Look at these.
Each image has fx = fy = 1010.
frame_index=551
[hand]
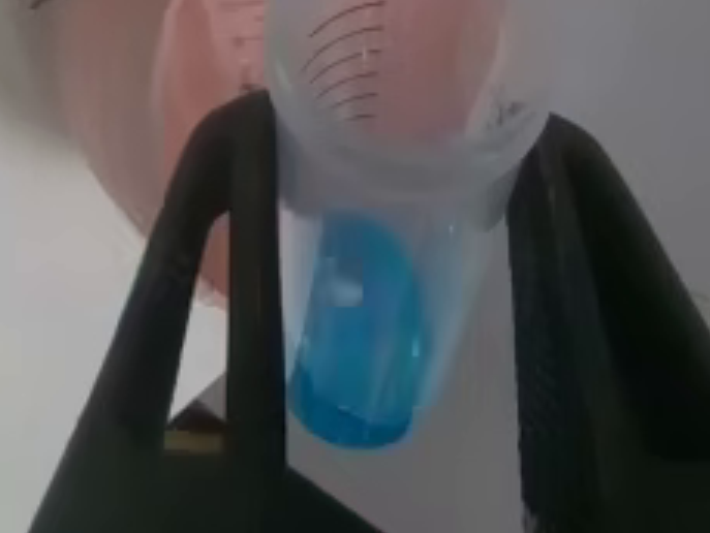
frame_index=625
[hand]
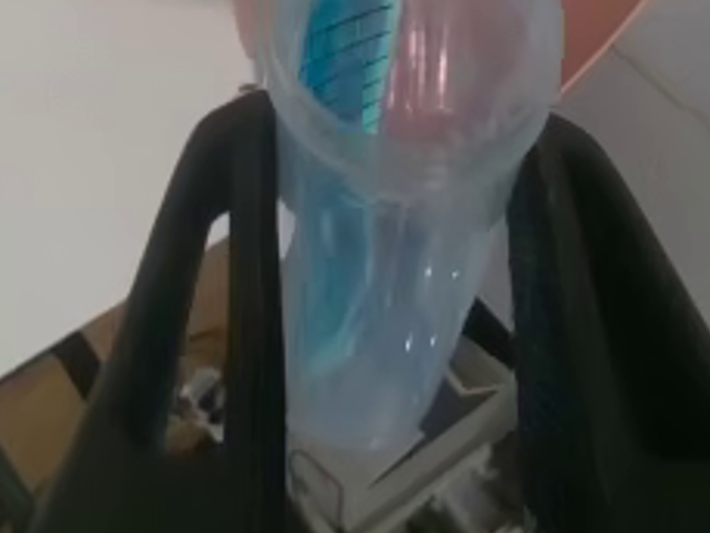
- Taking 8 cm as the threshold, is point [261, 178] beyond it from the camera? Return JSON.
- {"answer": true}
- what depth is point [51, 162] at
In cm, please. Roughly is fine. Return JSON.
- {"answer_cm": 31}
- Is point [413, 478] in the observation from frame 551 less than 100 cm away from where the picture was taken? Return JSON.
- {"answer": true}
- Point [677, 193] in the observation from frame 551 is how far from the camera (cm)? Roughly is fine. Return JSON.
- {"answer_cm": 40}
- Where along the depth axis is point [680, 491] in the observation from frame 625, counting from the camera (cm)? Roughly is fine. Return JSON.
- {"answer_cm": 8}
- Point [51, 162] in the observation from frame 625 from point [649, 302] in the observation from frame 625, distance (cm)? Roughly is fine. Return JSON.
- {"answer_cm": 25}
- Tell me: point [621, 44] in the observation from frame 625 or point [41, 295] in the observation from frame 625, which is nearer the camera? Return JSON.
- {"answer": "point [41, 295] in the observation from frame 625"}
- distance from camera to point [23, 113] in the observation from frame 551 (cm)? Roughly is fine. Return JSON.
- {"answer_cm": 26}
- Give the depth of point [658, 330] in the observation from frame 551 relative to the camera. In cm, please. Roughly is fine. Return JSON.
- {"answer_cm": 9}
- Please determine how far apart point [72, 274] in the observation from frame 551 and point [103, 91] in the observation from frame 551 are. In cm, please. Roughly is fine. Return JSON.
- {"answer_cm": 11}
